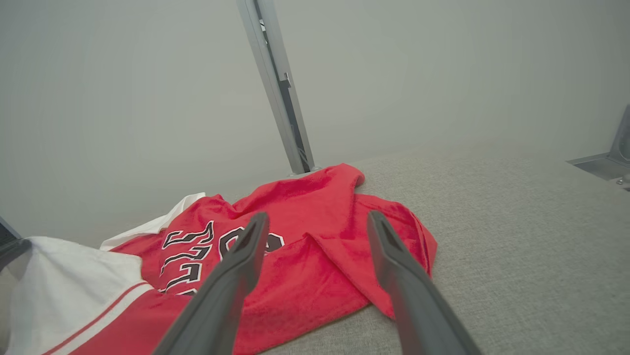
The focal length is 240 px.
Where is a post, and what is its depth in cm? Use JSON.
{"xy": [278, 88], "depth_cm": 60.7}
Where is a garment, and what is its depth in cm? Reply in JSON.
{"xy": [305, 280], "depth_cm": 18.3}
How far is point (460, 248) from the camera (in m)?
0.201
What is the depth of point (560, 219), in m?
0.206
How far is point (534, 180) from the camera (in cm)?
26.0
